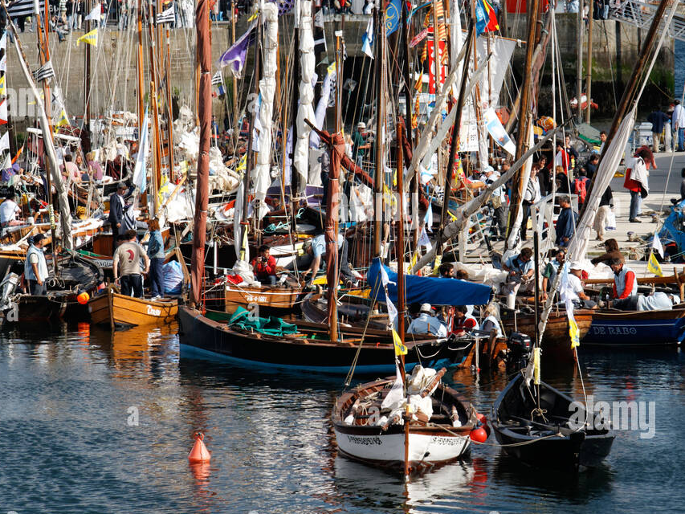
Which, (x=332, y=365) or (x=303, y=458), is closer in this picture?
(x=303, y=458)

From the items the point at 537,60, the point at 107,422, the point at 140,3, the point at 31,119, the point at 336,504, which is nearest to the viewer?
the point at 336,504

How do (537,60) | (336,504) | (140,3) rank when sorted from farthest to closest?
(140,3) > (537,60) > (336,504)

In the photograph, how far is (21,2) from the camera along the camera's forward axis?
39680mm

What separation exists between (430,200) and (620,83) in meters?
36.8

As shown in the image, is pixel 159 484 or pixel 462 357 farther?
pixel 462 357

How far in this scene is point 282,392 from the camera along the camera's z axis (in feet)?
88.4

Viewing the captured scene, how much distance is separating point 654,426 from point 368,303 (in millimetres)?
8103

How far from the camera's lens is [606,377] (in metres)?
27.7

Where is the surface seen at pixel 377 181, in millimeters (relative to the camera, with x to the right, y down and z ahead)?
(751, -1594, 26242)

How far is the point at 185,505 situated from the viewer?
20.0m

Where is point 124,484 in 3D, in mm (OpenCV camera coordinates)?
(-3683, 3855, 21093)

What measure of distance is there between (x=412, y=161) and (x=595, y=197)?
9.20 meters

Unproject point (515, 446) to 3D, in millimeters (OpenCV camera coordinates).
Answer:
(3005, 3305, 21491)

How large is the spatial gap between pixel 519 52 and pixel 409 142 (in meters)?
39.7

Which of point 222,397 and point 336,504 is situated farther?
point 222,397

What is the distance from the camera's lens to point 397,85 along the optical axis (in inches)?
1228

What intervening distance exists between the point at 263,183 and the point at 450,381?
717 cm

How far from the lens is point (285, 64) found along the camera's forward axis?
50416mm

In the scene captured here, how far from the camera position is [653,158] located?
46.4m

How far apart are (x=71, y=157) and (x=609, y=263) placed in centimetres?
2442

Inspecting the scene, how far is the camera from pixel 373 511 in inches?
772

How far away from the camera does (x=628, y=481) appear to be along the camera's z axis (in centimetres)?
2090
